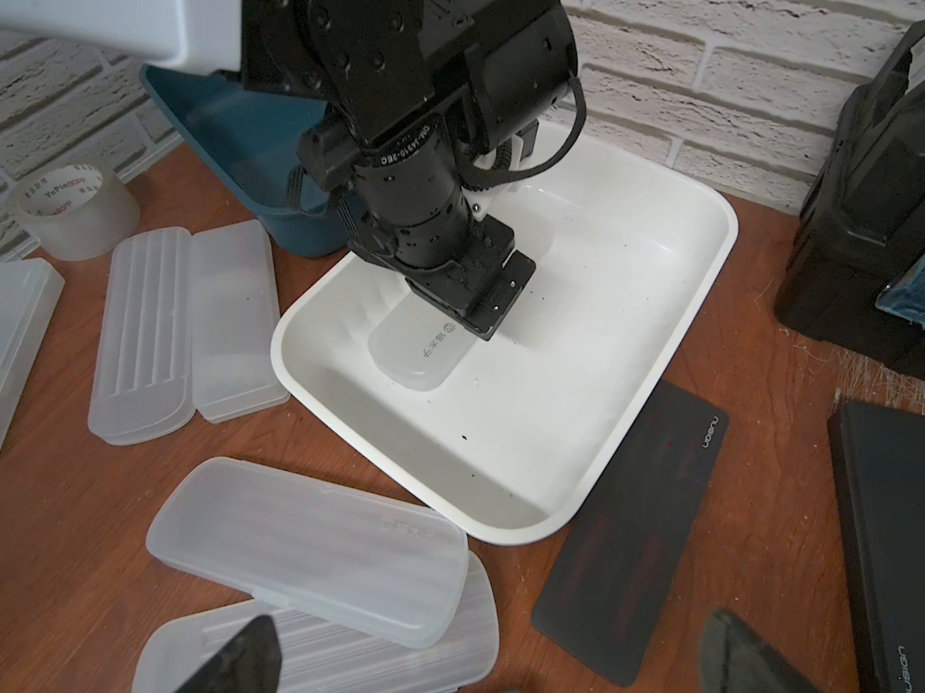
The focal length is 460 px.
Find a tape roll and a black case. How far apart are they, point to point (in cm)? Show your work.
Tape roll: pixel (76, 209), depth ≈ 45.6 cm
Black case: pixel (635, 536), depth ≈ 31.0 cm
Gap across the image ≈ 56.9 cm
Depth gap = 45.6 - 31.0 = 14.6 cm
Distance = √(gap across the image² + depth gap²) = √(56.9² + 14.6²) = 58.7 cm
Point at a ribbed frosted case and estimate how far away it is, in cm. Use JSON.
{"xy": [372, 657], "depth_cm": 28.3}
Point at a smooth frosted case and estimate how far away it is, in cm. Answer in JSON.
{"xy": [315, 542], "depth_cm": 30.9}
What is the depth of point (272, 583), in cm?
29.8
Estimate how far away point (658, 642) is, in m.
0.297
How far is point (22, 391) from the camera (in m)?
0.402
